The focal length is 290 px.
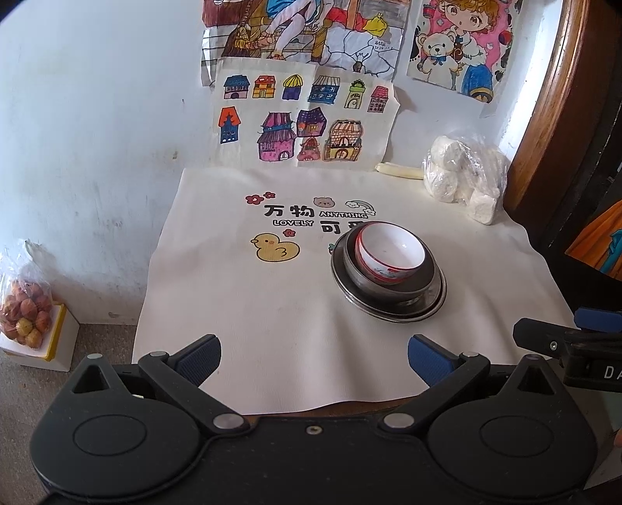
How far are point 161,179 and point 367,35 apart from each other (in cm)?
51.9

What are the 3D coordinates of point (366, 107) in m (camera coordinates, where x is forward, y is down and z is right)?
(0.528, -0.327, 0.107)

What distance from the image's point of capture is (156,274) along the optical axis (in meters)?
0.35

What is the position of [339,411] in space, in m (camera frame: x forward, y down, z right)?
(0.272, 0.147, 0.027)

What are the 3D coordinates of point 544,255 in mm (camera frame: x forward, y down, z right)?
(733, -40, 751)

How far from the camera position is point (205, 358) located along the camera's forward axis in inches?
4.66

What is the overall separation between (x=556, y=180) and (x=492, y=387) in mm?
803

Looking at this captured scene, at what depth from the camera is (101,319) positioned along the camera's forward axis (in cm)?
86.6

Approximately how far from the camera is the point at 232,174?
1.794 feet

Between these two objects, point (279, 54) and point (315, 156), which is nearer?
point (279, 54)

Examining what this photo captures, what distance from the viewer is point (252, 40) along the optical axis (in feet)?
1.29

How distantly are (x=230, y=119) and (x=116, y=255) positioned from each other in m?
0.50

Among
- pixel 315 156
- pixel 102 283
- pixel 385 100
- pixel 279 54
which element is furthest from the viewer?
pixel 102 283

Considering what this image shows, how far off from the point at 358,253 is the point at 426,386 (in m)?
0.18

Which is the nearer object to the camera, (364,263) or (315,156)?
(364,263)

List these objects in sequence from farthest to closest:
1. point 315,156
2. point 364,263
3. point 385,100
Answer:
1. point 315,156
2. point 385,100
3. point 364,263

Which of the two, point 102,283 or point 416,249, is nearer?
point 416,249

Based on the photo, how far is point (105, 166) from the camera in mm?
498

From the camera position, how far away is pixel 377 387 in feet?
0.96

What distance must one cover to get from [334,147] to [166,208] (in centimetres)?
40.9

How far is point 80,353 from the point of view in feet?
2.63

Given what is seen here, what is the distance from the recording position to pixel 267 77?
0.45m

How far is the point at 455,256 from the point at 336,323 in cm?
26.9
